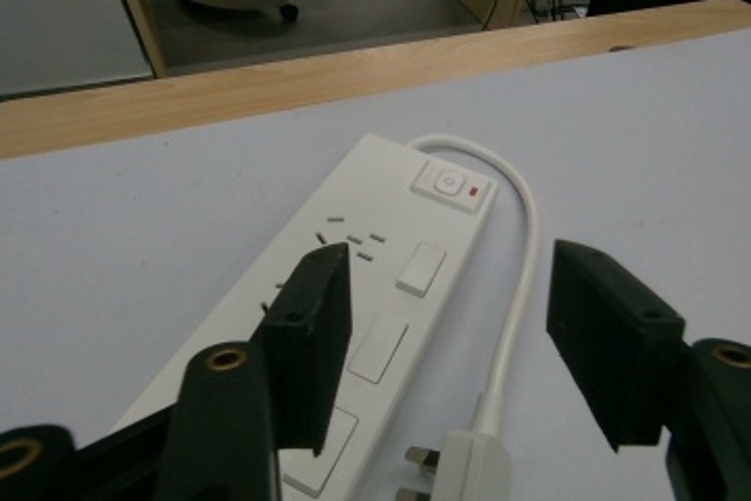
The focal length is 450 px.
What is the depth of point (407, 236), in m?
0.22
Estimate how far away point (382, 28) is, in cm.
158.7
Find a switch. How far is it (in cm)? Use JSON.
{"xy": [422, 268], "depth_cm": 21.1}
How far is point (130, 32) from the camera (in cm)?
118.6
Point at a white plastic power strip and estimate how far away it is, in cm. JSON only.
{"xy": [399, 203], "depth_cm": 23.7}
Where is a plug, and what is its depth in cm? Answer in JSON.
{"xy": [470, 466], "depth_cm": 15.0}
